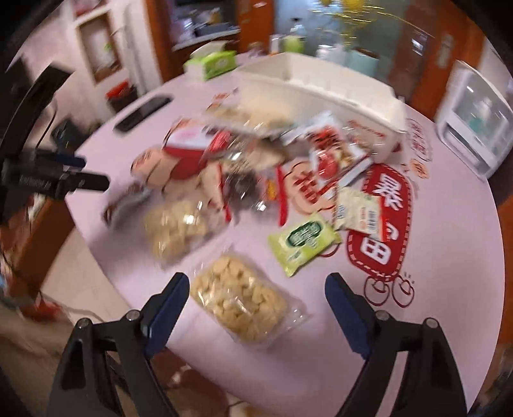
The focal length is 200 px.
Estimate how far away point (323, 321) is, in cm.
17.4
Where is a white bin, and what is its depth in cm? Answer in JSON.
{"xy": [292, 86], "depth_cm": 24.4}
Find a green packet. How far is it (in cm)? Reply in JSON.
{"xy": [294, 246], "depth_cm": 19.6}
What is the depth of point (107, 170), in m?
0.28
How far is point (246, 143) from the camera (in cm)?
24.3
